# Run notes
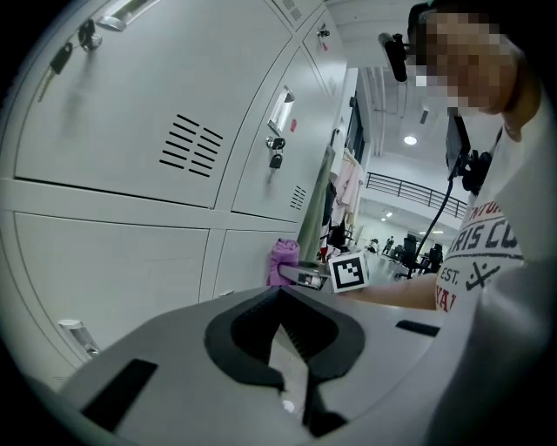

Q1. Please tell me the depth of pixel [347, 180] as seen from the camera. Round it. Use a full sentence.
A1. Pixel [347, 180] has a depth from the camera of 108 cm.

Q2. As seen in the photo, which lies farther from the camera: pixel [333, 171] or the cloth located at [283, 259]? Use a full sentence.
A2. When pixel [333, 171] and the cloth located at [283, 259] are compared by camera distance, the farther is pixel [333, 171].

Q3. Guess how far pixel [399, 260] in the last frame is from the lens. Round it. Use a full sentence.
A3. Measured from the camera, pixel [399, 260] in the last frame is 458 cm away.

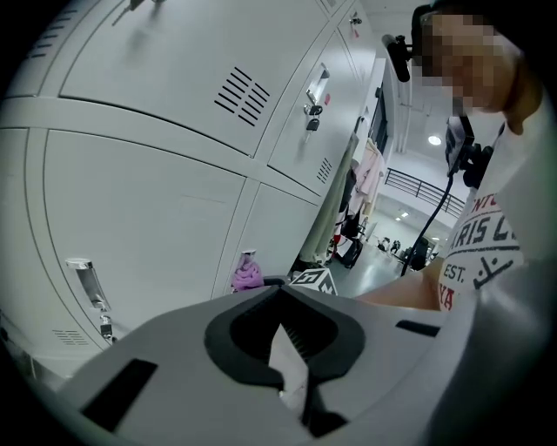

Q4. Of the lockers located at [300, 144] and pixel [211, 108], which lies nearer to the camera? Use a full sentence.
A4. Between the lockers located at [300, 144] and pixel [211, 108], the one closer to the camera is pixel [211, 108].

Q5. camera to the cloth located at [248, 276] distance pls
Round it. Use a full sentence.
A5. Seen from the camera, the cloth located at [248, 276] lies at a depth of 27 cm.

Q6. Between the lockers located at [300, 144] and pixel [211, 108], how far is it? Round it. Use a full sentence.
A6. Measured in 3D, the distance from pixel [211, 108] to the lockers located at [300, 144] is 18 cm.

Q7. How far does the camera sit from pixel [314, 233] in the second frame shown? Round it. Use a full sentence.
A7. Pixel [314, 233] in the second frame shown sits 87 cm from the camera.

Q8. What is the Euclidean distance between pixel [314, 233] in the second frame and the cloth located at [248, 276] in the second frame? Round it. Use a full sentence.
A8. Measured in 3D, the distance from pixel [314, 233] in the second frame to the cloth located at [248, 276] in the second frame is 67 cm.

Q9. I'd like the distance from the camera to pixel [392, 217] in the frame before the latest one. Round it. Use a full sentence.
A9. The photo places pixel [392, 217] in the frame before the latest one at a depth of 471 cm.

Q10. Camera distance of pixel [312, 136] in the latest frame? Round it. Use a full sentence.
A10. Along the camera's viewing axis, pixel [312, 136] in the latest frame is 26 cm out.

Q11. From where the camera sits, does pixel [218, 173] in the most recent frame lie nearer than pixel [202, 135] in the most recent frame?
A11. nope

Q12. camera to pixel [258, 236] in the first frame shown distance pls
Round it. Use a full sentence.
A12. Pixel [258, 236] in the first frame shown is at a depth of 29 cm.

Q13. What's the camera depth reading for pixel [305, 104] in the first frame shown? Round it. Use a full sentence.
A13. The camera sees pixel [305, 104] in the first frame shown at a depth of 26 cm.

